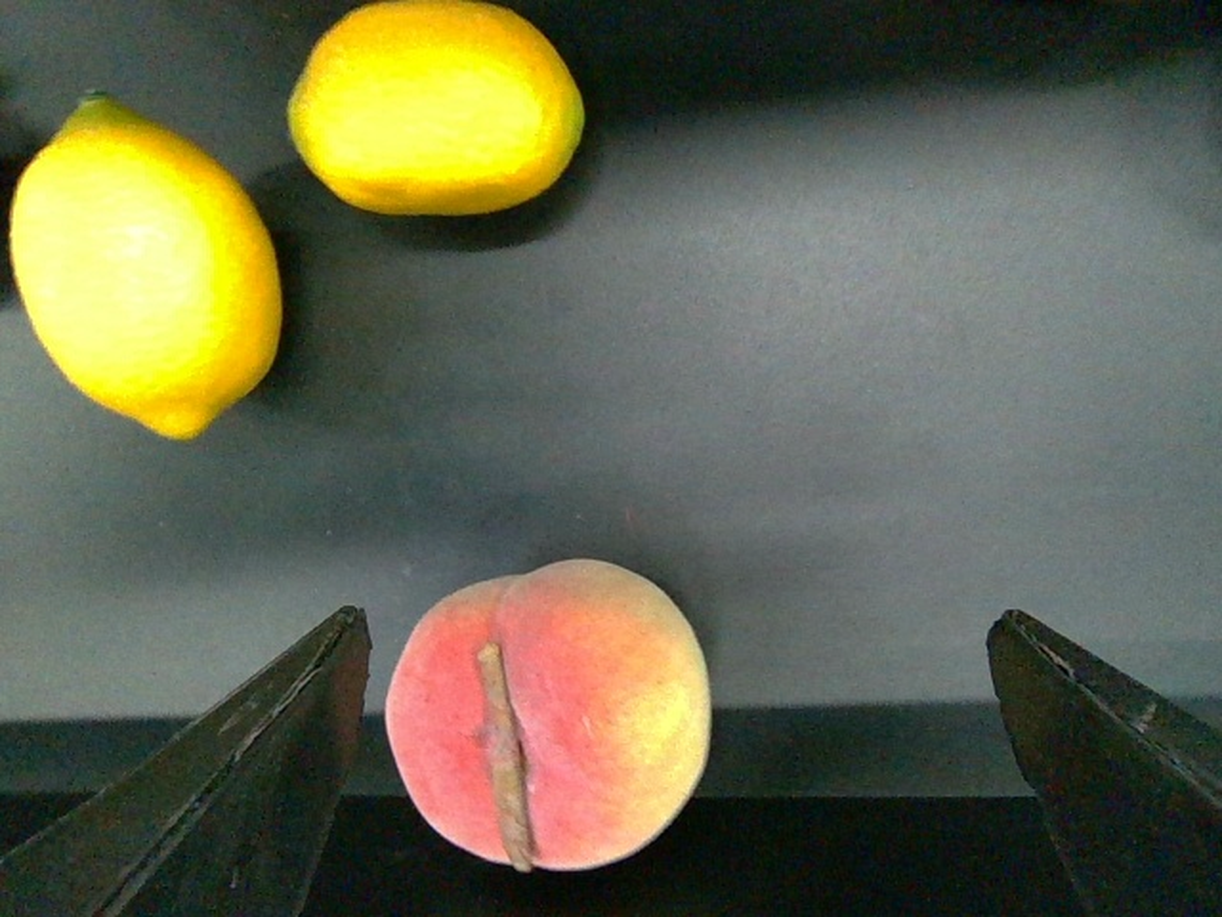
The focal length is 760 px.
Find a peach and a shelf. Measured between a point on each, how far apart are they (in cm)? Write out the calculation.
Peach: at (547, 711), depth ~ 17.1 cm
Shelf: at (896, 383), depth ~ 22.4 cm
Offset in the image plane ~ 12.7 cm
Depth offset = 22.4 - 17.1 = 5.3 cm
Straight-line distance = sqrt(offset in the image plane**2 + depth offset**2) = sqrt(12.7**2 + 5.3**2) = 13.8 cm
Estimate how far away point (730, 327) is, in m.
0.230
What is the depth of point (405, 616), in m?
0.247
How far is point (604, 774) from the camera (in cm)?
17.0
